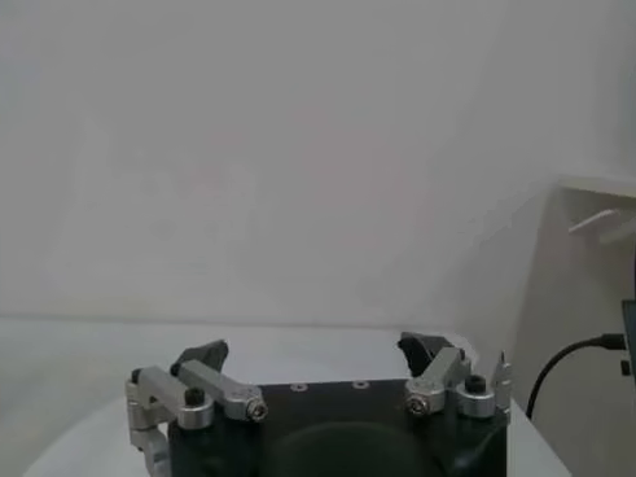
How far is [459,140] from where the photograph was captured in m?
0.57

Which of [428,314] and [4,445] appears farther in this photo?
[428,314]

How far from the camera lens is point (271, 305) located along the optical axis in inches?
24.25

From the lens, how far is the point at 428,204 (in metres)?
0.58

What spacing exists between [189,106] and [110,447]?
16.07 inches

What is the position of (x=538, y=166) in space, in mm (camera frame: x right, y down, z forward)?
(287, -94, 575)

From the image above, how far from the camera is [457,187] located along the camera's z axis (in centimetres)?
58.1

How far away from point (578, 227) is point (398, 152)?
9.87 inches

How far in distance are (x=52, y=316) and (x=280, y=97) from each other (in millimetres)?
468

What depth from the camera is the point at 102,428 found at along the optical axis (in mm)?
339

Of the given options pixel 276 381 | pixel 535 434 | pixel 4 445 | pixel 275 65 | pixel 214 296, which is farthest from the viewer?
pixel 214 296

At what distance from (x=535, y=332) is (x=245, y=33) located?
567 millimetres

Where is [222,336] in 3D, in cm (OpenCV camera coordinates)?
(-13.2, 13.4, 57.8)

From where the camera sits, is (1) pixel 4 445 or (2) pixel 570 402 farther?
(2) pixel 570 402

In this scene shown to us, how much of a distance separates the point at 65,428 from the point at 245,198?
0.34 metres

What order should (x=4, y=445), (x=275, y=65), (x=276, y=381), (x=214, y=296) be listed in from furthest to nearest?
1. (x=214, y=296)
2. (x=275, y=65)
3. (x=276, y=381)
4. (x=4, y=445)

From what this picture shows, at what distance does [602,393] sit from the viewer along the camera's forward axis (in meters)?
0.57

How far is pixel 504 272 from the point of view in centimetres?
61.0

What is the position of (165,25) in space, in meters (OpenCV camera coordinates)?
(-0.193, -0.268, 0.528)

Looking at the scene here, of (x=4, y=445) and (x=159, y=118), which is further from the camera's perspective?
(x=159, y=118)

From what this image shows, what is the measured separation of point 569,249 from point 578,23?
279mm

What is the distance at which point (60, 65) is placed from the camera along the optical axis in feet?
1.76

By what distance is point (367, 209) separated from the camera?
0.59m
